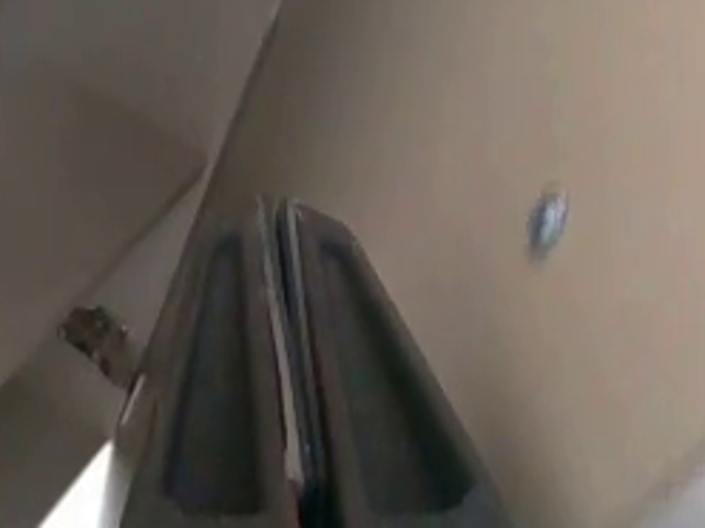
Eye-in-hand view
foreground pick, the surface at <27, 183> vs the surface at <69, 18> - The surface at <27, 183>
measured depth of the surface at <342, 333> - 10.7 centimeters
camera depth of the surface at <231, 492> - 9.0 centimeters
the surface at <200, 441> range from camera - 9.5 centimeters
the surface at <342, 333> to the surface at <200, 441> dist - 2.2 centimeters
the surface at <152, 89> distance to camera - 50.8 centimeters
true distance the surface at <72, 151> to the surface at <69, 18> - 8.5 centimeters
